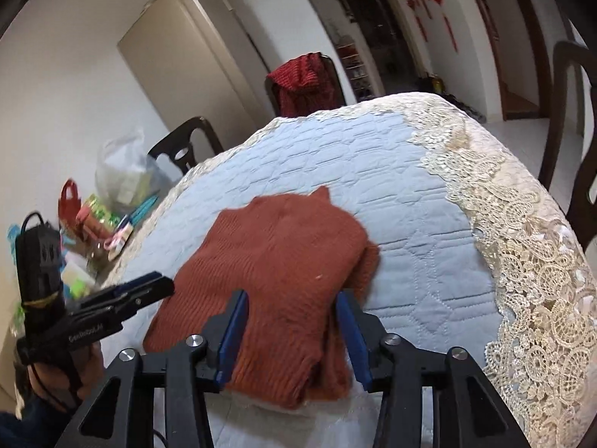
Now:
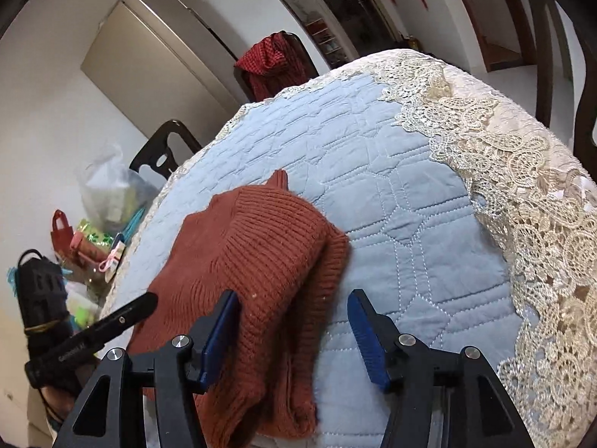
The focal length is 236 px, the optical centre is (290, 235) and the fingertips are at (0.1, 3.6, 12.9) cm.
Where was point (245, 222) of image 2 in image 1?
[294, 223]
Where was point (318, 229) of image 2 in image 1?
[361, 237]
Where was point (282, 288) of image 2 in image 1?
[331, 279]
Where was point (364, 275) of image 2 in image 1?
[390, 277]
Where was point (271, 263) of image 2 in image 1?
[324, 257]
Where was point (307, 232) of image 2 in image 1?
[354, 238]
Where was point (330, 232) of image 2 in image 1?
[368, 242]
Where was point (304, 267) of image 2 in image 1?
[351, 264]
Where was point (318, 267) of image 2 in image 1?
[359, 266]
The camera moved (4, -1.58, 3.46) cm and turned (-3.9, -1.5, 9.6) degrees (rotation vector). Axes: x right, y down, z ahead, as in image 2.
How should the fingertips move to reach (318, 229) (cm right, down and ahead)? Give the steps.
Match in image 1: (361, 237)
Lens distortion: small
Without the rotation = (361, 237) rotated by (3.9, 1.5, -9.6) degrees = (366, 208)
Shift in x = 366 − 318 = 48 px
Pixels from centre = 366 − 290 = 76 px
Depth = (focal length × move right − pixels from centre × move ahead) ÷ shift = (236 × 4 − 76 × 3.46) ÷ 48 = (944 − 262.96) ÷ 48 = 681.04 ÷ 48 = 14.2 cm
Right of the camera = (x − centre x) × depth ÷ focal length = (318 − 290) × 14.2 ÷ 236 = 1.7 cm
Down from the camera = (y − centre y) × depth ÷ focal length = (229 − 235) × 14.2 ÷ 236 = -0.4 cm
From the fingertips = (right, down, depth) − fingertips = (1.7, -0.4, 14.2) − (0.1, 3.6, 12.9) = (1.6, -4.0, 1.3) cm
Between the fingers? no
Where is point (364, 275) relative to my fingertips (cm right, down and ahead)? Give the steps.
Match in image 1: (390, 277)
Lens distortion: too large to triangulate
Depth ≈ 12.8 cm
Right of the camera ≈ 4.2 cm
Down from the camera ≈ 2.3 cm
From the fingertips = (right, down, depth) − fingertips = (4.2, 2.3, 12.8) − (0.1, 3.6, 12.9) = (4.1, -1.3, -0.1) cm
Between the fingers? maybe
